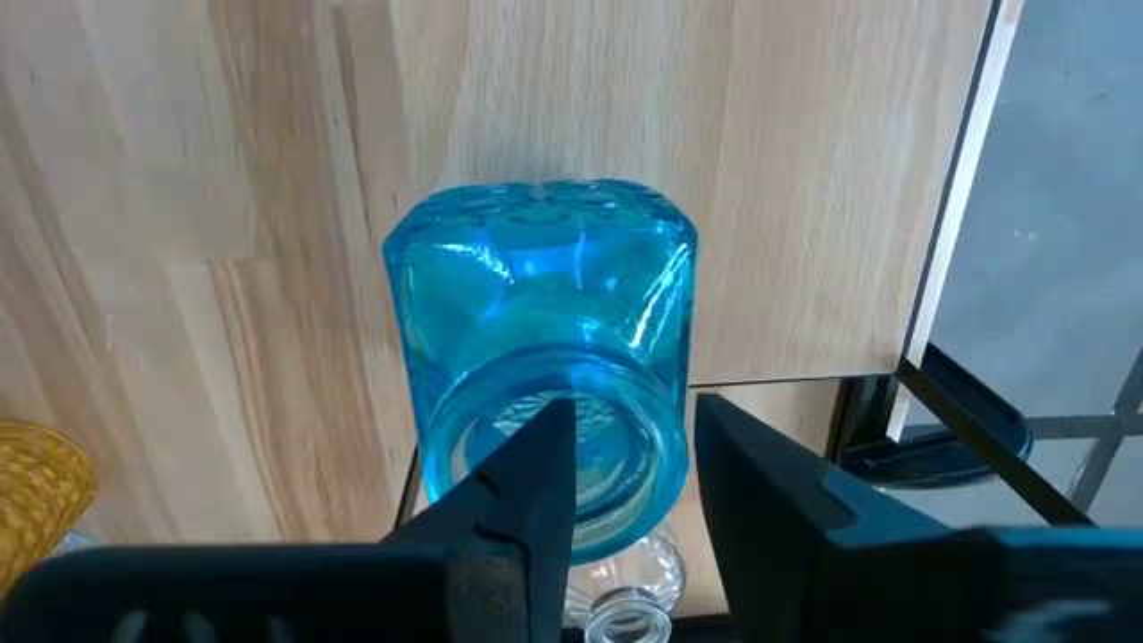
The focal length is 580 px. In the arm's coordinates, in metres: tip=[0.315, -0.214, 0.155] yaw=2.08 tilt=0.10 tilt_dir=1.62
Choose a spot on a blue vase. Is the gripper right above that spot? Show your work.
Blue vase: pixel (540, 365)
Where the gripper would land: (630, 392)
Error right in the picture ≈ -0.018 m
Error up in the picture ≈ 0.005 m
Picture right, in the arm's axes = (cos(yaw), sin(yaw)) = (cos(2.08), sin(2.08)) = (-0.487, 0.873)
Picture up, in the arm's axes = (-sin(yaw), cos(yaw)) = (-0.873, -0.487)
Move = error right * picture right + error up * picture up = -0.018 * (-0.487, 0.873) + 0.005 * (-0.873, -0.487) = (0.004, -0.018) m
New position = tip + move = (0.315, -0.214) + (0.004, -0.018) = (0.319, -0.232) m
Length of the move = sqrt(0.004^2 + (-0.018)^2) = 0.018 m
Lined up (within 0.02 m)? 0.018 < 0.02, so yes
